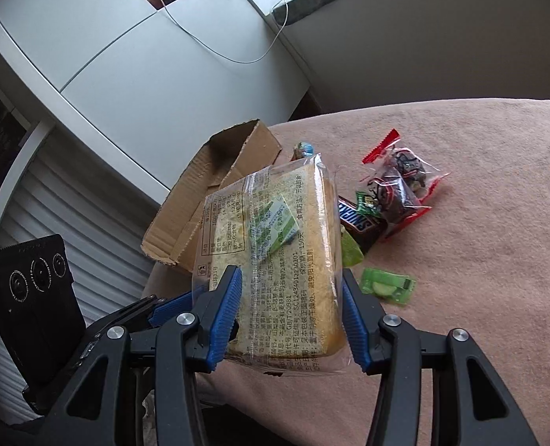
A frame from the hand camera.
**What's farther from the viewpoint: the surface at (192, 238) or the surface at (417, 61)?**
the surface at (417, 61)

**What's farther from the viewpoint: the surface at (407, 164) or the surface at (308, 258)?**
the surface at (407, 164)

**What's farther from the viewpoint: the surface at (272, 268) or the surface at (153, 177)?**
the surface at (153, 177)

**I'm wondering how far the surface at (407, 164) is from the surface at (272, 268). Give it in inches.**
6.6 inches

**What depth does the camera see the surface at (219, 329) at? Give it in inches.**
3.2 inches

